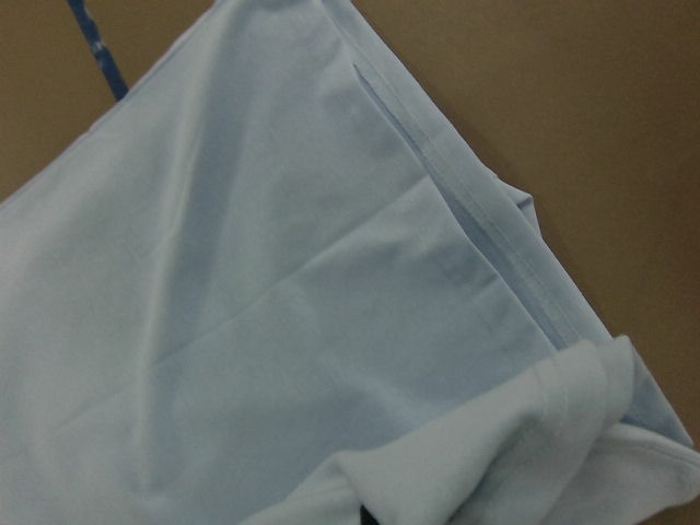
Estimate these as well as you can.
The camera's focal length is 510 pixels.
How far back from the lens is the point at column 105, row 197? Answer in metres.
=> 0.288 metres
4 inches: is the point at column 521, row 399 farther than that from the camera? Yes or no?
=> yes
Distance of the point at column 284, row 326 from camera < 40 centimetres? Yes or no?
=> yes
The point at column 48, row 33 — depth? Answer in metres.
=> 0.303 metres
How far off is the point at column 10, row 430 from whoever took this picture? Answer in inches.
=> 11.8 inches
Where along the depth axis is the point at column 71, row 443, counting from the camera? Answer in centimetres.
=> 29.2 centimetres
